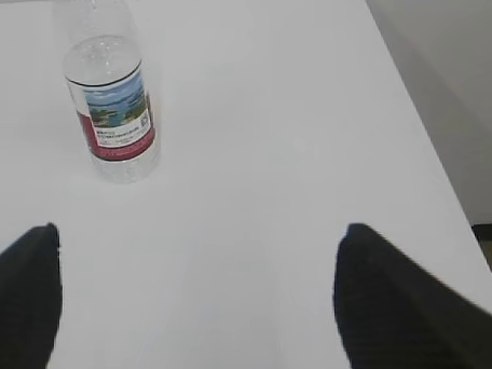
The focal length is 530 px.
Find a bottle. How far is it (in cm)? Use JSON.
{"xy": [103, 59], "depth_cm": 39.3}
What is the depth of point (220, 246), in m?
0.443
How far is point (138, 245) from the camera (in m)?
0.447
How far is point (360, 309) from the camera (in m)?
0.104
